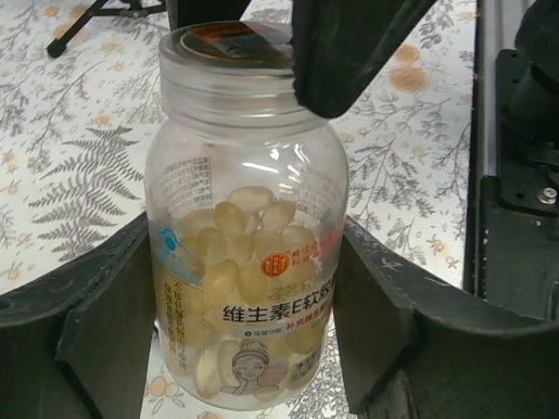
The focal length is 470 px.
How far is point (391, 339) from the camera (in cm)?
8.2
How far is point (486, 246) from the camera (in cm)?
37.2
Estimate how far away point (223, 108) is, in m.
0.09
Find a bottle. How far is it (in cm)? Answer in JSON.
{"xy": [248, 164], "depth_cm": 9.5}
